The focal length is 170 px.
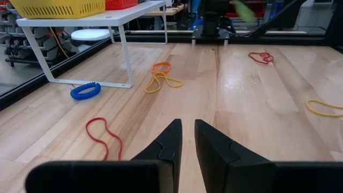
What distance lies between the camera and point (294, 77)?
373 mm

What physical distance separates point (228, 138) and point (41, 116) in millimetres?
336

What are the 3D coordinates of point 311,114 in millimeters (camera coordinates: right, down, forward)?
(218, 27, 270)

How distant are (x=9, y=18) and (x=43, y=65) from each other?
2769 millimetres

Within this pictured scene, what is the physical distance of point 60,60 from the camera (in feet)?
8.408

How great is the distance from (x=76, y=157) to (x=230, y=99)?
0.258 meters

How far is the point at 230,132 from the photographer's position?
248mm

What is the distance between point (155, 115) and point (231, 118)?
12.1 centimetres

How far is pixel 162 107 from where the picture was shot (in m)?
0.306

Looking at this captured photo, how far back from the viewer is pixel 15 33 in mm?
2292

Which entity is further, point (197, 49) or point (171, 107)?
point (197, 49)

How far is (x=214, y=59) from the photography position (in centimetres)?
47.7

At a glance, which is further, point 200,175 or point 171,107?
point 171,107

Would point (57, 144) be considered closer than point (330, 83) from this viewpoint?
Yes

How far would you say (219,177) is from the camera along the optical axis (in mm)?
65

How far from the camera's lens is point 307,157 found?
0.678ft

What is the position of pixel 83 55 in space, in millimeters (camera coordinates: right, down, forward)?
(-269, -127, 515)
